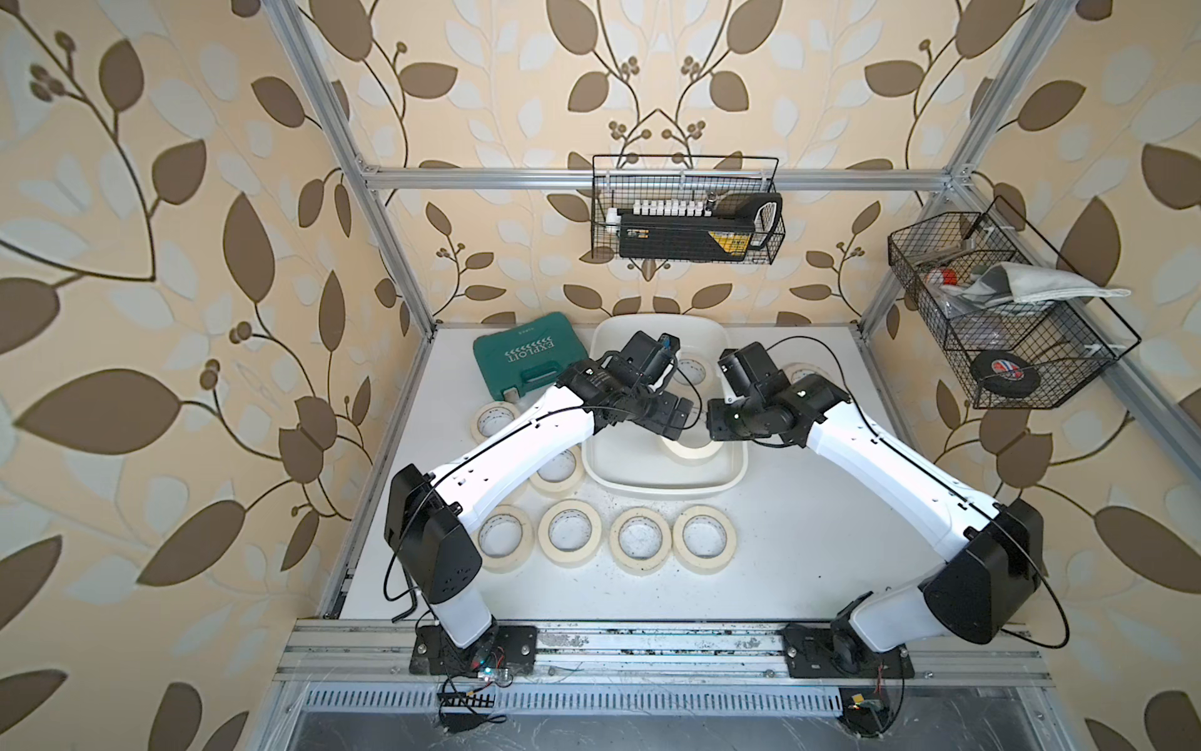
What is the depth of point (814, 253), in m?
1.103
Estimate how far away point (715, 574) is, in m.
0.837
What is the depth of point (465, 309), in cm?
123.3
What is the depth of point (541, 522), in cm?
86.9
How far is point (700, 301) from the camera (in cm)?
120.7
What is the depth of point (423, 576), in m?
0.458
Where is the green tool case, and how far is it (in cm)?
(505, 358), 110.8 cm
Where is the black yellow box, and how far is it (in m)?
(739, 224), 0.850 m
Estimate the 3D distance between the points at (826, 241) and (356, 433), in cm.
112.6
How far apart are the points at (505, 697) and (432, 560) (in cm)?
43.5
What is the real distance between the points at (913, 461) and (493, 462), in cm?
43.5
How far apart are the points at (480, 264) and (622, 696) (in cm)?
93.0
